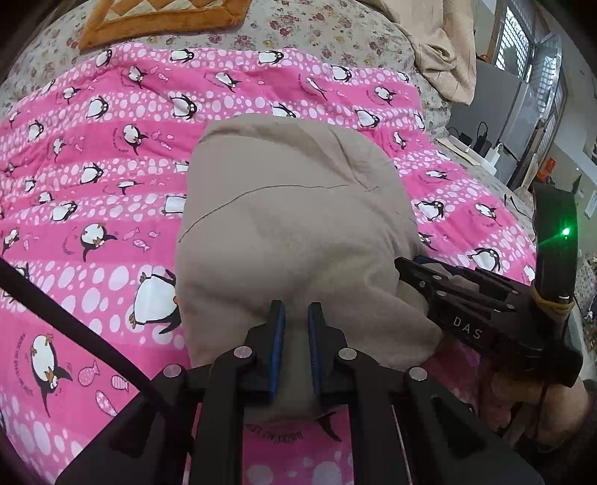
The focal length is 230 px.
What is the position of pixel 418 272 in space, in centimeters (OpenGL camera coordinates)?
(9.1, -1.7, -15.8)

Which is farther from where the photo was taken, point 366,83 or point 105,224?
point 366,83

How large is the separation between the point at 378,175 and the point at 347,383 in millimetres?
193

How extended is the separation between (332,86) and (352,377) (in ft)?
1.695

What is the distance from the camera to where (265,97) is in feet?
1.162

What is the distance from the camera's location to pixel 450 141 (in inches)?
24.68

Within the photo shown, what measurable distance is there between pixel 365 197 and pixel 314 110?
301mm

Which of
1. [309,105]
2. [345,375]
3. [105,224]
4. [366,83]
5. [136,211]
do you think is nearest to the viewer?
[345,375]

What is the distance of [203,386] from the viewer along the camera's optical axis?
0.065 metres

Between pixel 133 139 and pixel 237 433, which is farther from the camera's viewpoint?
pixel 133 139

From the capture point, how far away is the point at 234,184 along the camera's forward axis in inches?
5.93

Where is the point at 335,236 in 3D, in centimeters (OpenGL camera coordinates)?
(2.3, 0.8, -13.9)

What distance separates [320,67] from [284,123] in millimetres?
312

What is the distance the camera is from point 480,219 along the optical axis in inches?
11.10

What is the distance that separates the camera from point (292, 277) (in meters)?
0.122

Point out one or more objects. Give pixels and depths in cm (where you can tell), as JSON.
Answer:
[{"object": "tan cloth", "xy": [440, 56]}, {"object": "pink penguin blanket", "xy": [93, 157]}, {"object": "floral bedsheet", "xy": [317, 26]}, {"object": "beige garment", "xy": [291, 231], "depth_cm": 13.2}]

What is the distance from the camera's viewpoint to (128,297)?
12.6cm

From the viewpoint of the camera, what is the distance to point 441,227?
1.001 ft
